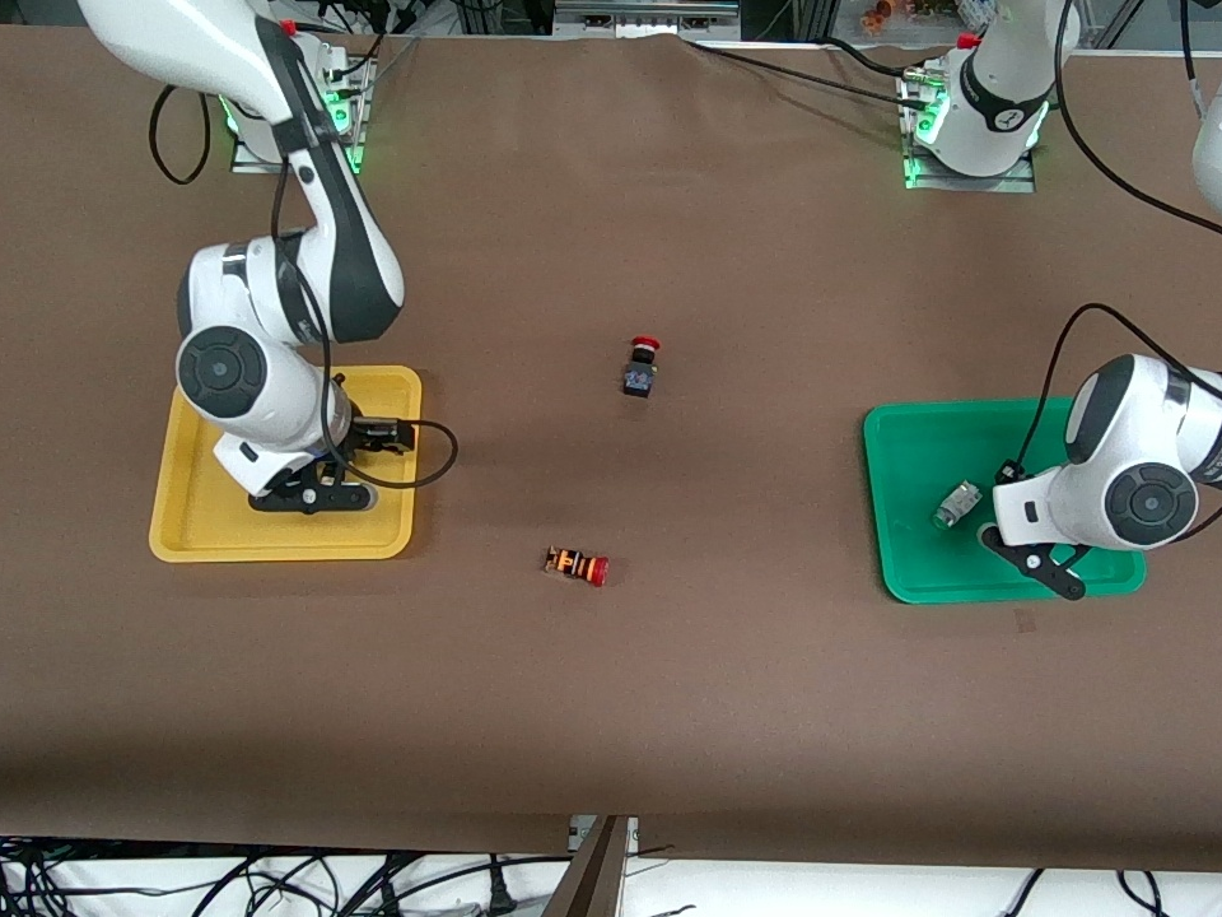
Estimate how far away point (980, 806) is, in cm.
97.0
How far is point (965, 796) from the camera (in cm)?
97.4
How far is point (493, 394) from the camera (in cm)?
114.0
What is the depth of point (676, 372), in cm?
114.7
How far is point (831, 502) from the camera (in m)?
1.09
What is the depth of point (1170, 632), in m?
1.03
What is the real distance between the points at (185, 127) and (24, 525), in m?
0.63
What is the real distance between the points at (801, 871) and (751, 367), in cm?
63.3
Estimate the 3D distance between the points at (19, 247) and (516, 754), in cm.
102.6
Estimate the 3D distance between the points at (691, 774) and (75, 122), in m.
1.32
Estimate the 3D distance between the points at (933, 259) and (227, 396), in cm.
97.3
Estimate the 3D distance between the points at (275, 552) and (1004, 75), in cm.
112.9
